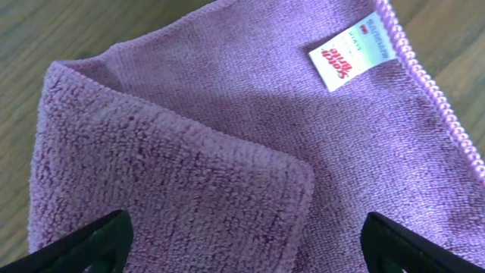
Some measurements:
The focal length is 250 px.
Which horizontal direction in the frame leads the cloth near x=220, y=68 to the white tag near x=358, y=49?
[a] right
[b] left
a
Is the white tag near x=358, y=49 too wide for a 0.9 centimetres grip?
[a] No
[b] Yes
b
